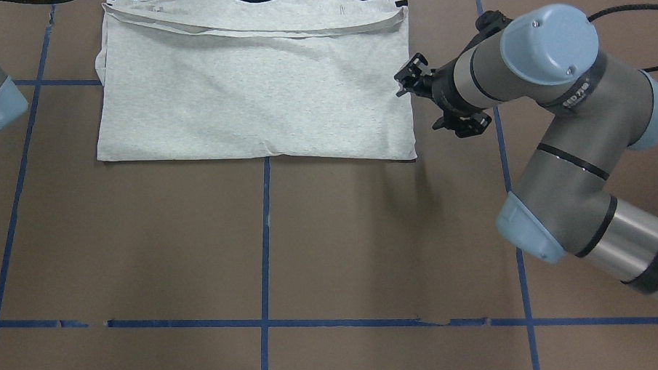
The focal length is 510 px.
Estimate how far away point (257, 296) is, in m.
0.769
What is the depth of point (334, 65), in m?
0.903
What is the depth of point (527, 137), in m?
0.866
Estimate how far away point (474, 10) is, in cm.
96.0
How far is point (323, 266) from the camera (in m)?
0.790
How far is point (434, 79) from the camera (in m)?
0.680
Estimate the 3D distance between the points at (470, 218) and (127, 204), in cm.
55.2
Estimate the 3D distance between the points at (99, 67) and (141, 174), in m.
0.207
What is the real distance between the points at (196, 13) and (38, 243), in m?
0.475
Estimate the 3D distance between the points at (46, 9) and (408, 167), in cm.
71.3
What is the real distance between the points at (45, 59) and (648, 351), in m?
1.079
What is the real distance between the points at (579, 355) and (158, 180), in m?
0.690
